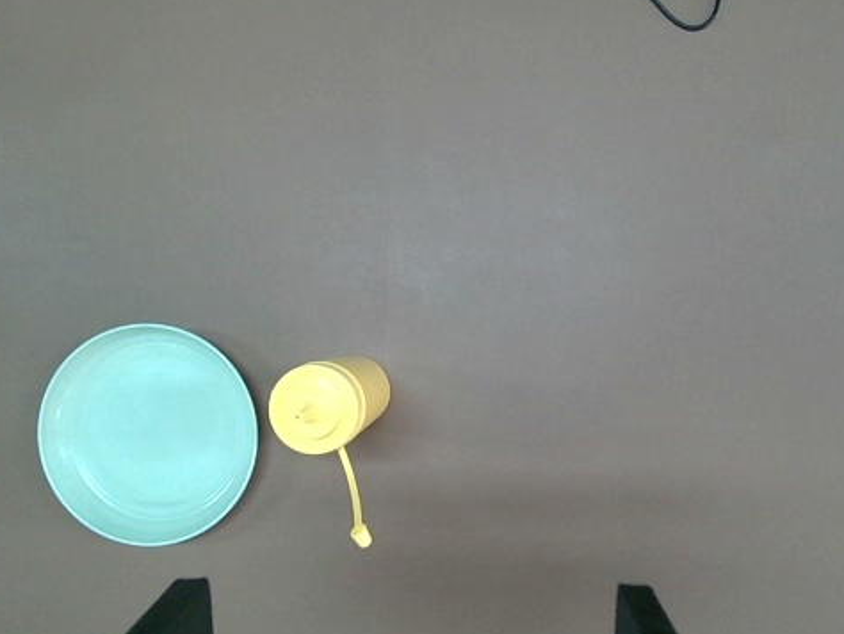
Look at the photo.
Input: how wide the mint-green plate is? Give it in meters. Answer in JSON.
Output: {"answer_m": 0.196}
